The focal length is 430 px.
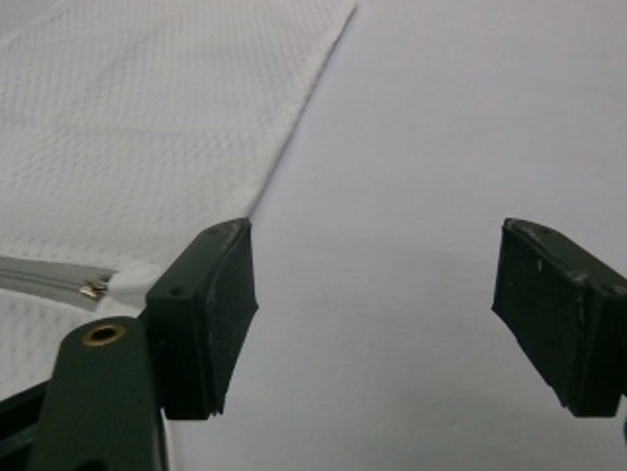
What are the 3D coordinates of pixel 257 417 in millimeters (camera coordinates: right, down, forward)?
(-17, 56, 134)

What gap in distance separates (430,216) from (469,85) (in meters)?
0.10

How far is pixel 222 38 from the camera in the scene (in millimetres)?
337

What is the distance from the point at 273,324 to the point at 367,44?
21.8 cm

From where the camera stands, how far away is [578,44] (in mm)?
244

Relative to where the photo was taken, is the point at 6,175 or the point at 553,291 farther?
the point at 6,175

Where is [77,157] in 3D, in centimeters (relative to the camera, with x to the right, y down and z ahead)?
(-13.3, -4.4, 25.4)

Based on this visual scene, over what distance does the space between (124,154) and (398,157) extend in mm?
154

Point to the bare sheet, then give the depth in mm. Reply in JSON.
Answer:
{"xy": [379, 265], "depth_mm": 164}

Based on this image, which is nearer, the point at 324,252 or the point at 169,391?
the point at 169,391

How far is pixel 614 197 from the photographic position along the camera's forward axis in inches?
6.46

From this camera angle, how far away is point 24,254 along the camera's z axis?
0.676ft

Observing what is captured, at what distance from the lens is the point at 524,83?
227 mm

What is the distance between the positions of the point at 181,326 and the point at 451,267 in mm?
113

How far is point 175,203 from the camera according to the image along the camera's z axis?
0.21 m

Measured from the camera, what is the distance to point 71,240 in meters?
0.21

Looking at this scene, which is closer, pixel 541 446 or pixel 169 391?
pixel 169 391

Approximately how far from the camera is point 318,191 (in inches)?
7.79
